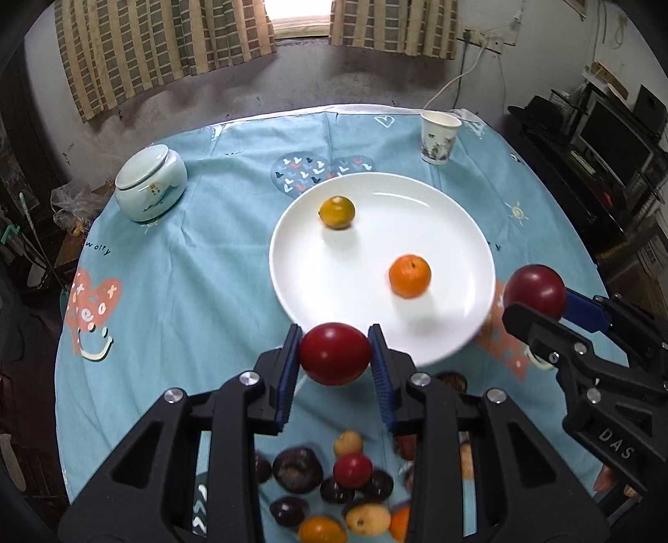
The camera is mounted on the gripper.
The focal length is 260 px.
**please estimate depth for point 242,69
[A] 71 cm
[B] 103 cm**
[A] 71 cm

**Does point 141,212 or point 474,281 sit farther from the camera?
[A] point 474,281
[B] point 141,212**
[B] point 141,212

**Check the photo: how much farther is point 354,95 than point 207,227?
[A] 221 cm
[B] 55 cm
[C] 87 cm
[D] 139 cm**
[B] 55 cm

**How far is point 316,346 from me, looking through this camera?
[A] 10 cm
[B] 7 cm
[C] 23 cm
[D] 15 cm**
[A] 10 cm

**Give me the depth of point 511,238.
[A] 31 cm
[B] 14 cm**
[A] 31 cm

